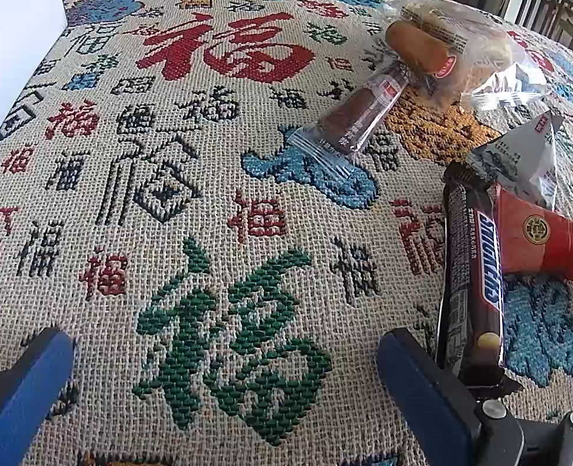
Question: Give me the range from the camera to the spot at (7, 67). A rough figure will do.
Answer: about 152 millimeters

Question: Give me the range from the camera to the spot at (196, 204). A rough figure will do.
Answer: about 142 millimeters

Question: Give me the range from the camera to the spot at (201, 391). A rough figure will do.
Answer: about 101 millimeters

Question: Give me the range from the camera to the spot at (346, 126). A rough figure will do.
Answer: about 161 millimeters

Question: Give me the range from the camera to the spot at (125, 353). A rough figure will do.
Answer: about 103 millimeters

